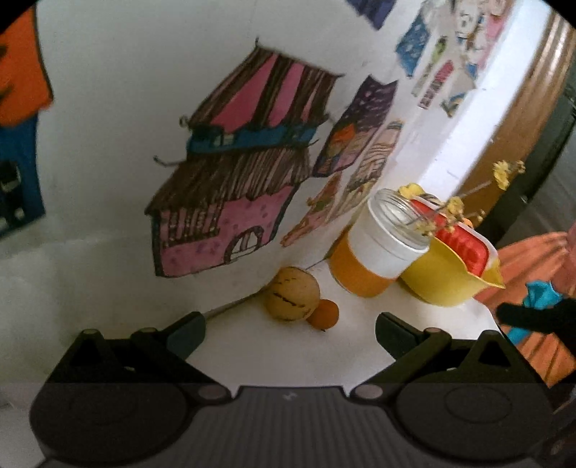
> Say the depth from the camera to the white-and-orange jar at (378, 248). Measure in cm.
about 26 cm
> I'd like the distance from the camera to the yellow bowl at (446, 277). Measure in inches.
about 12 in
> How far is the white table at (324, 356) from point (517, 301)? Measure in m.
about 0.72 m
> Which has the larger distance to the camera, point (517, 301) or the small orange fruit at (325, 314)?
point (517, 301)
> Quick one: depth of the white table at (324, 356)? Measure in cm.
about 23 cm
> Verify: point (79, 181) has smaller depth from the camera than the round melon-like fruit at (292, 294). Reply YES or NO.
YES
